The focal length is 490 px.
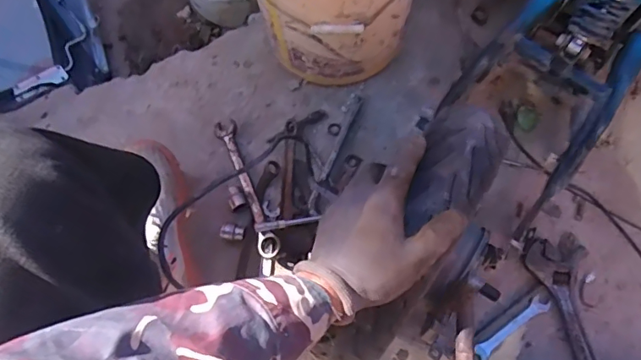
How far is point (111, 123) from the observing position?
0.898 meters

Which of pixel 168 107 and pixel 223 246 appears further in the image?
pixel 168 107

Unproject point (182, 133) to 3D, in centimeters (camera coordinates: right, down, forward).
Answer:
(-25.3, -8.6, 89.3)

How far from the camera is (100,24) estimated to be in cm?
113.0

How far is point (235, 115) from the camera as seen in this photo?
0.896 meters

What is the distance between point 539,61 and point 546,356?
44.7cm

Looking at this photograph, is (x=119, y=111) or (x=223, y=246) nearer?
(x=223, y=246)

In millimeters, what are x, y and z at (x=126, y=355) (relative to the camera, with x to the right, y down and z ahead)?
(-121, 109, 304)

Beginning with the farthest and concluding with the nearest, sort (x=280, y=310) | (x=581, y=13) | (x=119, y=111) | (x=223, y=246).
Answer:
(x=119, y=111) → (x=223, y=246) → (x=581, y=13) → (x=280, y=310)

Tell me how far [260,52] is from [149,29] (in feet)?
1.202

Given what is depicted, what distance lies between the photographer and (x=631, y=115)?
2.816 feet

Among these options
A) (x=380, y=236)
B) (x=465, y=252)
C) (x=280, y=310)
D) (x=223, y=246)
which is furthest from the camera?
(x=223, y=246)

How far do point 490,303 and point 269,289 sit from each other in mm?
495

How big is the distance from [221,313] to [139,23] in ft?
3.183

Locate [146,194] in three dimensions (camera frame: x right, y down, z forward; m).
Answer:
(-0.202, 0.017, 0.568)

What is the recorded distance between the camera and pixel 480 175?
46.5 centimetres

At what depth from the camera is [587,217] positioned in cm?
80.0

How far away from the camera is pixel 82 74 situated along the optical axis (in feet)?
3.566

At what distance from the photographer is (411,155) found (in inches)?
17.68

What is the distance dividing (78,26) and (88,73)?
0.354 ft

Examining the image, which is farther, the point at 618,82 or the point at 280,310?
the point at 618,82

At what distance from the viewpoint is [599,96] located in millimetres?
713

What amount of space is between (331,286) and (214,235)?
44.9cm
